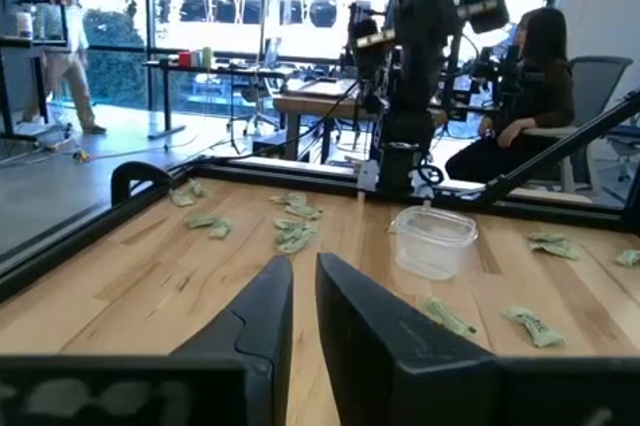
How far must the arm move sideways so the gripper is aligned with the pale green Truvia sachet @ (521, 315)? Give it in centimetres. right 24.0
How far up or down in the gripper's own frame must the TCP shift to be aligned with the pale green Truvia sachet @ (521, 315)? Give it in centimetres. down 20.0
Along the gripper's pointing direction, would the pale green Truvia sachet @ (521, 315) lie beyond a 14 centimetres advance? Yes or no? yes
